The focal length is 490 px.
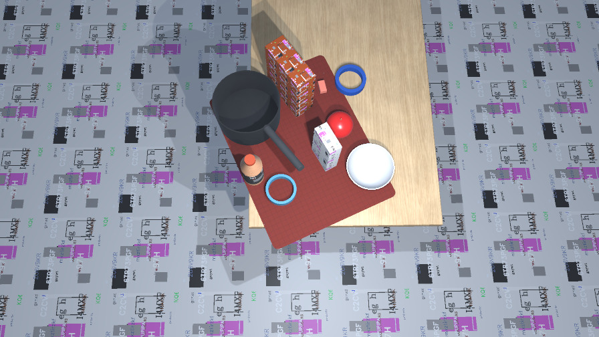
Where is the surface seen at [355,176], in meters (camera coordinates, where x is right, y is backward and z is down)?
(0.171, -1.492, 0.023)

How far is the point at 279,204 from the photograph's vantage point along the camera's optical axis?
146.2 centimetres

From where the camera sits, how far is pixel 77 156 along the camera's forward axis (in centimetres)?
237.5

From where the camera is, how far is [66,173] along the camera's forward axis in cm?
234.9

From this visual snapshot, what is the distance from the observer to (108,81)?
2.490 meters

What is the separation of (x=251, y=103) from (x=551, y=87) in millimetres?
1754

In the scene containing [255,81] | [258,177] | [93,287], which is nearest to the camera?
[258,177]

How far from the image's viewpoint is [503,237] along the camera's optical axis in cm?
230.3

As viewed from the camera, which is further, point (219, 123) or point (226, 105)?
point (226, 105)

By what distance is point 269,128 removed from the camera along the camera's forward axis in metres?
1.416

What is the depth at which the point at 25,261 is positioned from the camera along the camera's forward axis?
2.228m

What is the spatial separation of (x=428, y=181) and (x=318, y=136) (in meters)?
0.391

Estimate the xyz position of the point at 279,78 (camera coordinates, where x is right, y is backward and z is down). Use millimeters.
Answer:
(-60, -1454, -265)

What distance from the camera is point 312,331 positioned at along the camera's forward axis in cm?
216.6

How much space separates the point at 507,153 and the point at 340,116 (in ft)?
4.290

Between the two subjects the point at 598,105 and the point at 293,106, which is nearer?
the point at 293,106

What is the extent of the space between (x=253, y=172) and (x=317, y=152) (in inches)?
8.59
